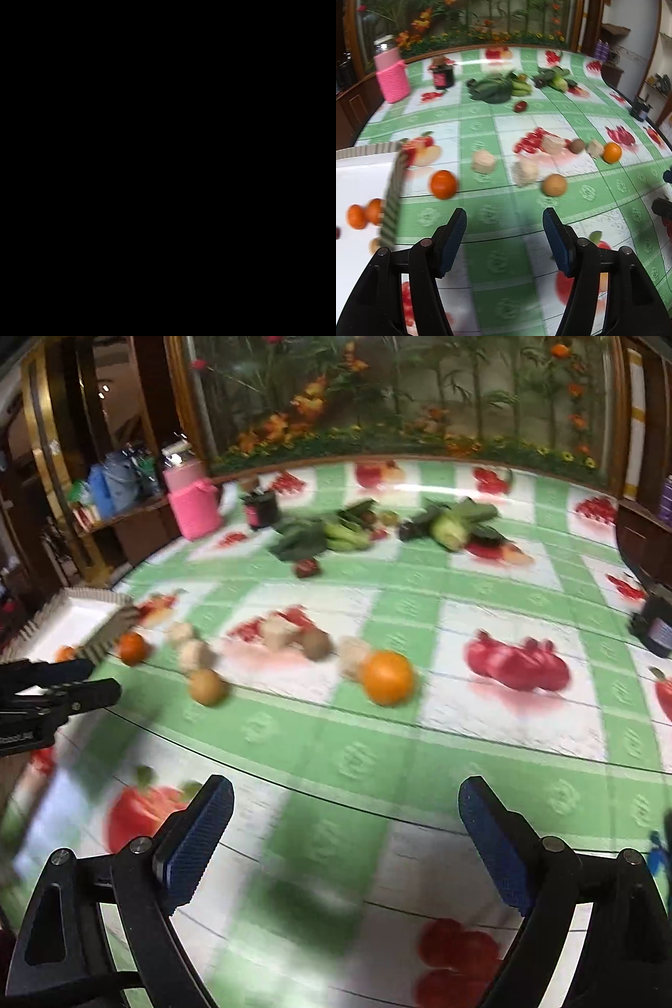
Which is the more faraway one, the pink holder near [393, 77] or the kiwi near [577, 146]? Reply in plain English. The pink holder, it's more distant.
Which is the more faraway one, the tan round fruit near [555, 185] or the dark jar near [443, 75]? Reply in plain English. The dark jar, it's more distant.
Which is the more faraway one, the point at [563, 258] or the point at [416, 221]? Reply in plain English. The point at [416, 221], it's more distant.
Which is the more faraway one, the point at [513, 230] or the point at [435, 96]? Reply in plain English. The point at [435, 96], it's more distant.
Which is the more faraway one, the point at [556, 112] or the point at [627, 231]? Reply in plain English. The point at [556, 112], it's more distant.
How far off is the point at [505, 211] from whoever took this picture? Reply in plain English. Depth: 166 mm.
